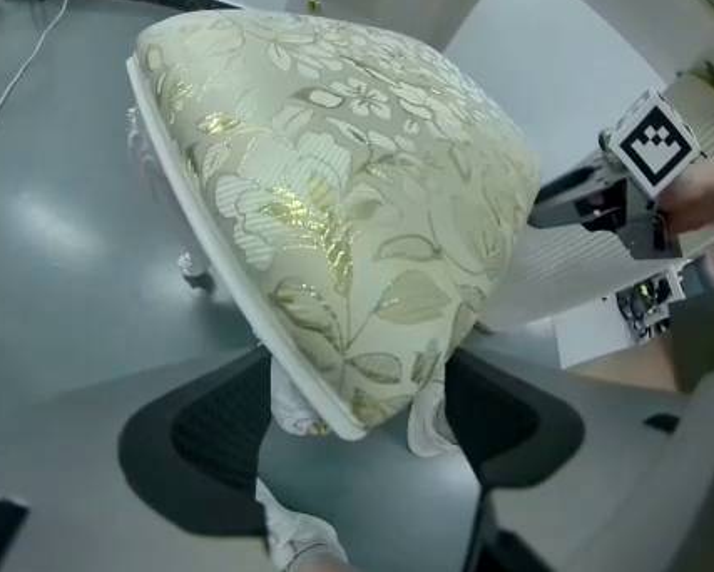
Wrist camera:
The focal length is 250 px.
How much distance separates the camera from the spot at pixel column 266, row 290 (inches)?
3.2 in.
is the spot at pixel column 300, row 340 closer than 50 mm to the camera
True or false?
False.
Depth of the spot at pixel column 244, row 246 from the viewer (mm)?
80 mm.
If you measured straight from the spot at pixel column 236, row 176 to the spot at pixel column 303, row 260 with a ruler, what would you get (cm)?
3.9 cm.
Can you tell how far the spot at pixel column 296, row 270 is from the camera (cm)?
8.0 cm.
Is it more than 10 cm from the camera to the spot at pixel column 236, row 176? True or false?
False.
